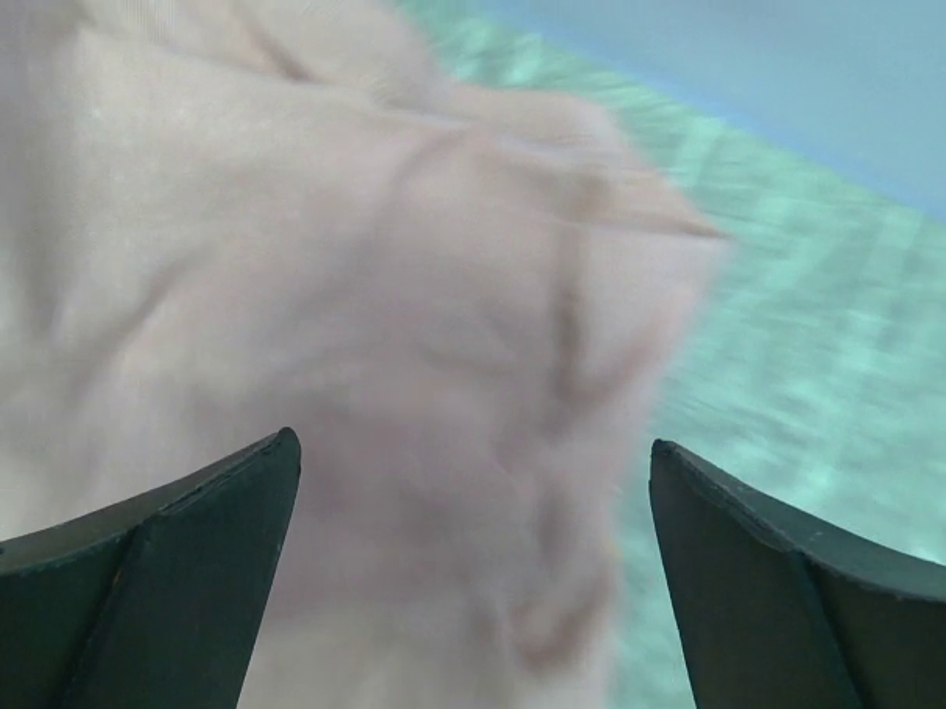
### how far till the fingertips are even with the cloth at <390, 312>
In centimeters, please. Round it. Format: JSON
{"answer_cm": 7}

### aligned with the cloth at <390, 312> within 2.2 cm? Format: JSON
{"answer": false}

